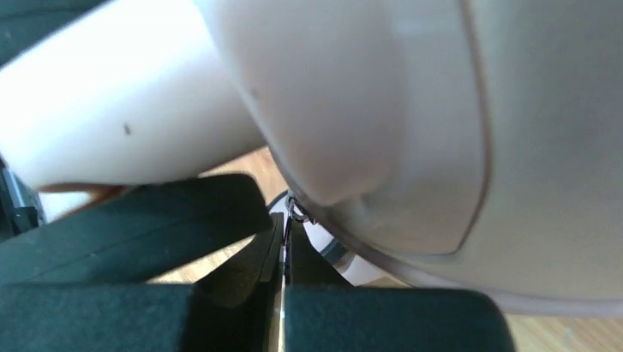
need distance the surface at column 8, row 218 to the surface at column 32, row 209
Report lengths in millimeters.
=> 25 millimeters
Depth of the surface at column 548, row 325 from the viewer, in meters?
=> 0.191 meters
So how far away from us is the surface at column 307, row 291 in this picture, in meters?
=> 0.034 meters
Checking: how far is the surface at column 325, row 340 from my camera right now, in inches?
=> 1.2 inches
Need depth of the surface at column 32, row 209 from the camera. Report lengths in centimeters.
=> 35.3 centimeters
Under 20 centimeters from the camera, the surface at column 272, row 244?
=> Yes
